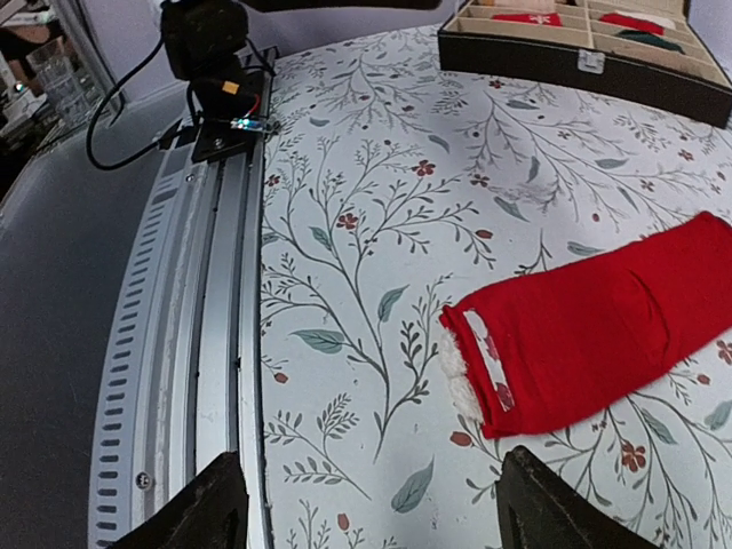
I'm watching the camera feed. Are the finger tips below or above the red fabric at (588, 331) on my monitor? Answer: Below.
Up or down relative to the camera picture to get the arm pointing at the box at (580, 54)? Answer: Up.
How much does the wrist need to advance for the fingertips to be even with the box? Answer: Around 313 mm.
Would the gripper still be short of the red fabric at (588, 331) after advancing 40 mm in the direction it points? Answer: Yes.
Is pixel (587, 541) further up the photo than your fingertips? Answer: No.
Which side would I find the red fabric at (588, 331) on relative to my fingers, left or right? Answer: Right.
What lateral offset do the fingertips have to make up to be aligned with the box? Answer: 215 mm to the right.
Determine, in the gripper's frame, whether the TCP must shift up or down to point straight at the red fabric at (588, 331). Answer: Down.
